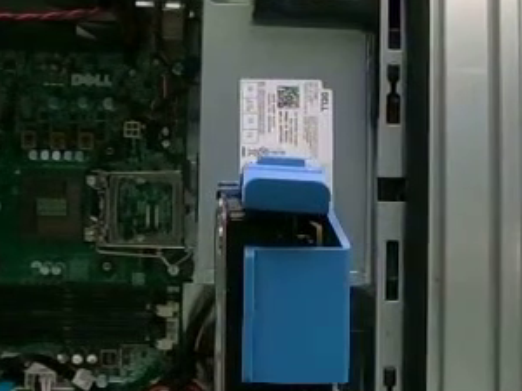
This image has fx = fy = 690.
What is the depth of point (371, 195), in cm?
31.4
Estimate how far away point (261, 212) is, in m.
0.14
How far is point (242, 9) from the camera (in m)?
0.32
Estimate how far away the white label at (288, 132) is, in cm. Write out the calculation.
Real size ~ 4.2 cm
Endpoints: (240, 132), (333, 132)
Size in pixels = 333 - 240 = 93 px
Distance = focal length * real size / size in pixels = 690 * 4.2 / 93 = 31.2 cm
